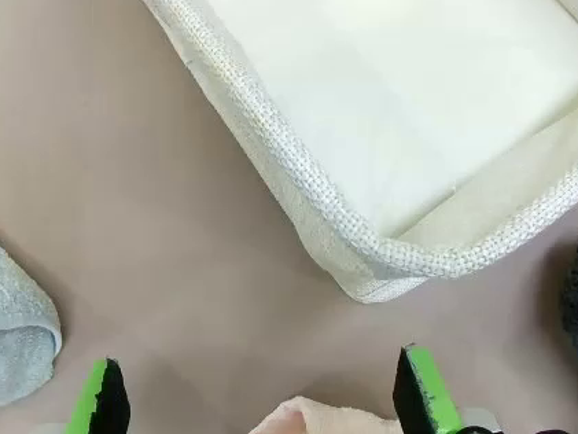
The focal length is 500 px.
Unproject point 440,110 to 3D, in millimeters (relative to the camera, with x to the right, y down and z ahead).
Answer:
(78, -54, 244)

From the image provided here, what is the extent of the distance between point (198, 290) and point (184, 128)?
0.086 metres

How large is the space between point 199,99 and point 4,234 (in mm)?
138

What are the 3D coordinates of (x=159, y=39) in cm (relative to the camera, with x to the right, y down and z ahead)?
(-7.2, -10.2, 26.6)

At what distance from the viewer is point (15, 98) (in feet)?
0.878

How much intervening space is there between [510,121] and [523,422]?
157mm

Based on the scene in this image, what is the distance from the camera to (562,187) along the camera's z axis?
0.349 feet

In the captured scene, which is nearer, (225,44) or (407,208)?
(225,44)

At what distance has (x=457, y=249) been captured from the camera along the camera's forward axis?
10.4 centimetres

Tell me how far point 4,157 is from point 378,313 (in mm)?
231

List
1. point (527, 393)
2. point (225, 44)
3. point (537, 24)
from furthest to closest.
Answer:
point (537, 24) > point (527, 393) > point (225, 44)

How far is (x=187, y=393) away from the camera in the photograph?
0.785 feet

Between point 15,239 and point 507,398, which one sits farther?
point 15,239

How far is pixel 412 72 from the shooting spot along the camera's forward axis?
9.74 inches

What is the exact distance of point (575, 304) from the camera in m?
0.192

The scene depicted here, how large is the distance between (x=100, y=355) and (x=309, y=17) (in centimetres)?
21.3

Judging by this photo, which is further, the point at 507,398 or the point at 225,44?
the point at 507,398

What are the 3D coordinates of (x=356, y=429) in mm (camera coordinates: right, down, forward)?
(34, 101, 222)

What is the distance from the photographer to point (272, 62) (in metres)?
0.251

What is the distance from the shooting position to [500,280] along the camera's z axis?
0.238m

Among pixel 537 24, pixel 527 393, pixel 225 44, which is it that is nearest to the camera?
pixel 225 44

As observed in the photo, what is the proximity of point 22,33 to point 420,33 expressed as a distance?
9.57 inches

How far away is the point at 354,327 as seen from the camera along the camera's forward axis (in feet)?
0.785
